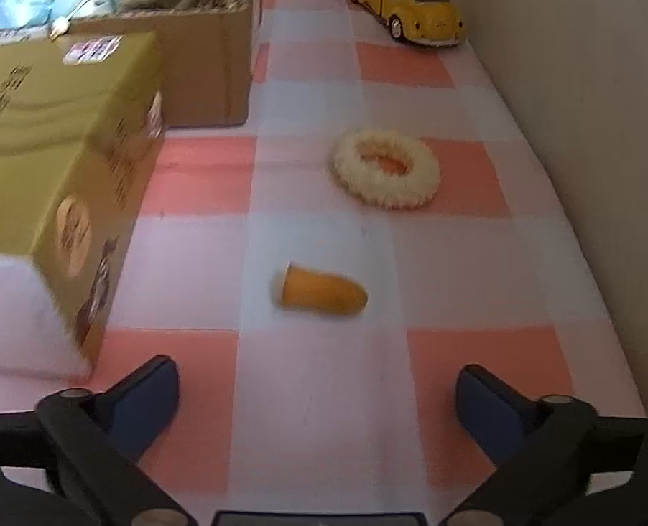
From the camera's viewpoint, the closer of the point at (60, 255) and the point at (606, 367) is the point at (60, 255).
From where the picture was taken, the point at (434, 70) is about 0.308 metres away.
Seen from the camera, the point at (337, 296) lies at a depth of 0.174 metres.
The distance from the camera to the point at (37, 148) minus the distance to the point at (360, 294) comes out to -0.034 metres.
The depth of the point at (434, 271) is 0.195 metres.
